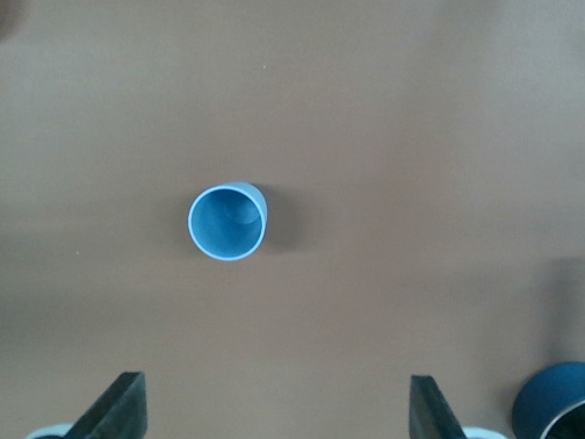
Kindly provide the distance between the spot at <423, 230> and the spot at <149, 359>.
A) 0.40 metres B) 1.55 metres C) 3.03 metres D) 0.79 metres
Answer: A)
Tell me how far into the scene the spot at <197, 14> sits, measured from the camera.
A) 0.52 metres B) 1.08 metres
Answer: A)
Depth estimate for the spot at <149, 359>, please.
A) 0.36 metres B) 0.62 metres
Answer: B)
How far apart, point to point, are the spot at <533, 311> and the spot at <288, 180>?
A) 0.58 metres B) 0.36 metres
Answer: B)
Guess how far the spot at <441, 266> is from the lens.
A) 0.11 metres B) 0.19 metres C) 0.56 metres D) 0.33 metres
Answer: C)
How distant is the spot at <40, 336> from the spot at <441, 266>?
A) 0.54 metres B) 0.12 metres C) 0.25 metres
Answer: A)
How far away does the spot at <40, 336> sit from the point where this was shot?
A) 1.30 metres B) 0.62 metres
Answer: B)
